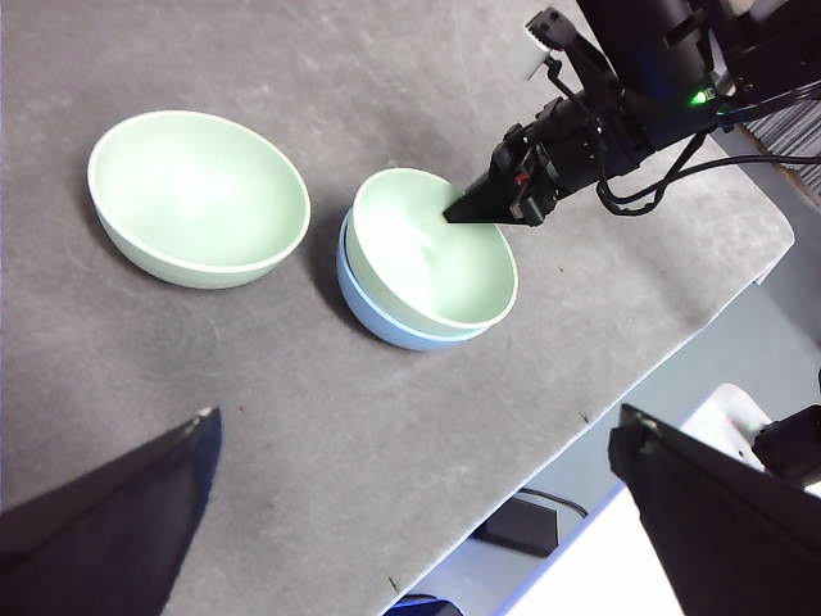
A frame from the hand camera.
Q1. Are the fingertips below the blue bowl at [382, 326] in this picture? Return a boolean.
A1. true

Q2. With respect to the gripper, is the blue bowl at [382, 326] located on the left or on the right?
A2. left

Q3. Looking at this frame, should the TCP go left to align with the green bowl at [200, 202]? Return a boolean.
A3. true

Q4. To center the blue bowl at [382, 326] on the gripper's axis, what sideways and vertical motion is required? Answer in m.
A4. left: 0.026 metres, down: 0.083 metres

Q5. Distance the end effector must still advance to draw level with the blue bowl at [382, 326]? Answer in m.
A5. 0.265 metres

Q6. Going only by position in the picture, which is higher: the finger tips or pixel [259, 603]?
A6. the finger tips

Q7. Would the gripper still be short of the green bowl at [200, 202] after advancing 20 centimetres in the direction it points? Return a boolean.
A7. true

